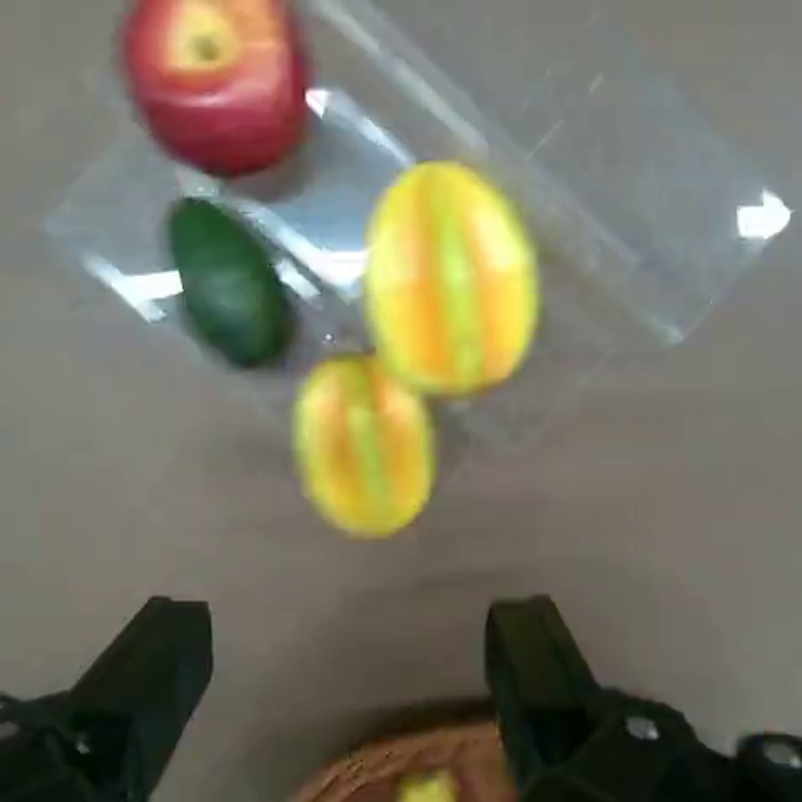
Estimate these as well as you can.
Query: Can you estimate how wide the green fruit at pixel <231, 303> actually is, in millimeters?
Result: I'd estimate 50mm.
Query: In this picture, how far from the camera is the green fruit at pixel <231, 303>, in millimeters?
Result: The camera is 330mm from the green fruit at pixel <231, 303>.
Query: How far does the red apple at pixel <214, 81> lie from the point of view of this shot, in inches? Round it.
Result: I'd estimate 10in.
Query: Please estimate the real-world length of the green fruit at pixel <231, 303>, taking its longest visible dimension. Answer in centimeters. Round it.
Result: Around 9cm long.
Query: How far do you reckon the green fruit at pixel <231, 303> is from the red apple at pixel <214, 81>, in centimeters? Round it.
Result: Straight line: 11cm.
